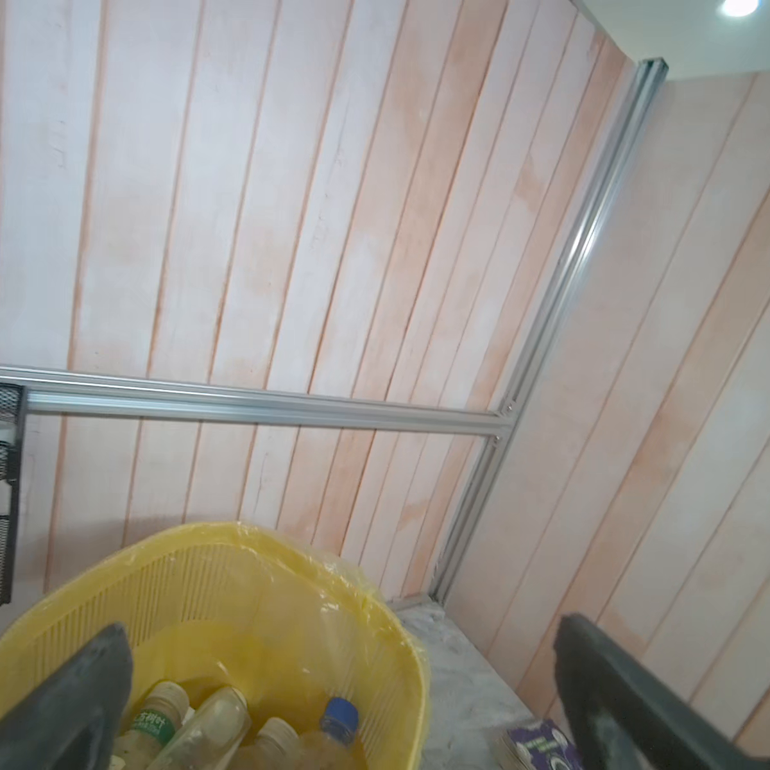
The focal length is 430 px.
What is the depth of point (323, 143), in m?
0.494
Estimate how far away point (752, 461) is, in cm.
56.5
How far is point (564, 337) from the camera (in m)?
0.763
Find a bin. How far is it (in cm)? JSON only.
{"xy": [219, 579], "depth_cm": 41.7}
